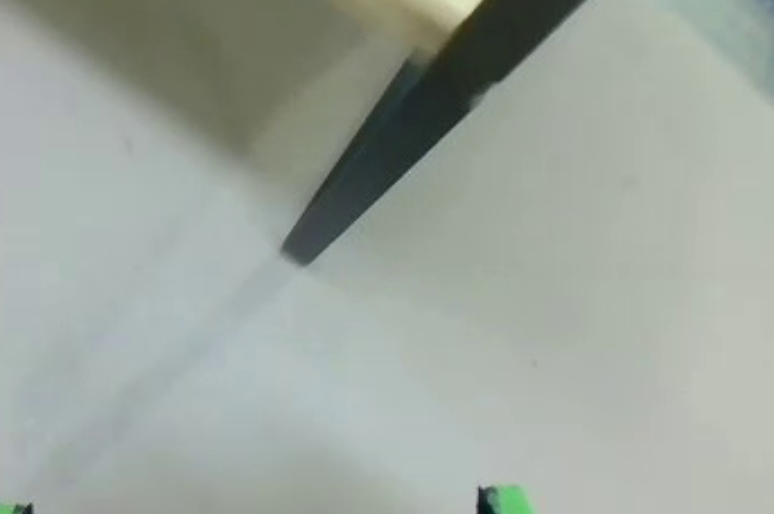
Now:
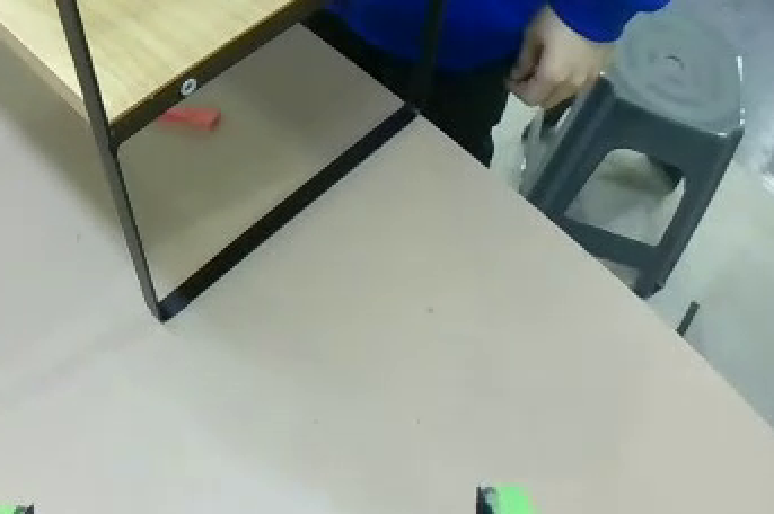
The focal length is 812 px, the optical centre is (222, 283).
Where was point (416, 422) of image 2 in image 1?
[635, 327]
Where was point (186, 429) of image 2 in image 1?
[373, 405]
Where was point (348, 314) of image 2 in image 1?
[534, 194]
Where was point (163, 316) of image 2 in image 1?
[299, 242]
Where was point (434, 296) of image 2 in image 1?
[619, 153]
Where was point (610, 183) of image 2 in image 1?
out of view
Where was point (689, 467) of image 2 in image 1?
out of view
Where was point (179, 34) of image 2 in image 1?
out of view
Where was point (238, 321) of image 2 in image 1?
[401, 228]
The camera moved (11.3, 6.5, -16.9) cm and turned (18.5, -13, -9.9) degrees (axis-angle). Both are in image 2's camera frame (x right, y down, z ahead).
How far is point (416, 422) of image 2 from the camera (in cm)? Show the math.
In image 1: (635, 327)
Lens distortion: too large to triangulate
Depth by eye ≈ 39.4 cm
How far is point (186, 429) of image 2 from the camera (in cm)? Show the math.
In image 1: (373, 405)
Lens distortion: small
Corrected for the turn = (373, 405) rotated by (-18.5, 13, 9.9) degrees = (554, 767)
Shift in x = 554 - 186 = 368 px
Pixels from centre = 554 - 222 = 332 px
Depth = (focal length × move right - pixels from centre × move ahead) / shift = (812 × 11.3 - 332 × (-16.9)) / 368 = (9175.6 - (-5610.8)) / 368 = 14786.4 / 368 = 40.2 cm
